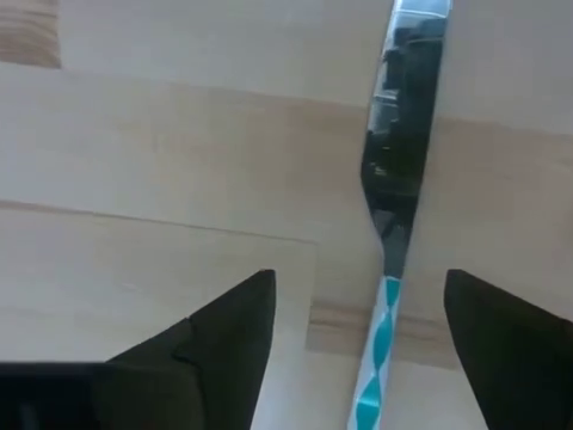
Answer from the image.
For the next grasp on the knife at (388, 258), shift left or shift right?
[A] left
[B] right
B
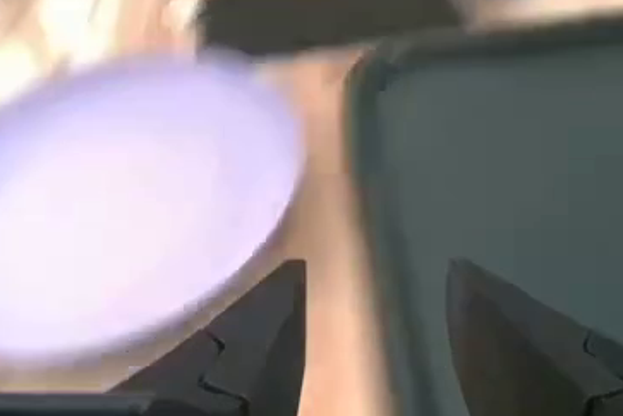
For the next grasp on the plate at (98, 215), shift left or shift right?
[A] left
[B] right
A
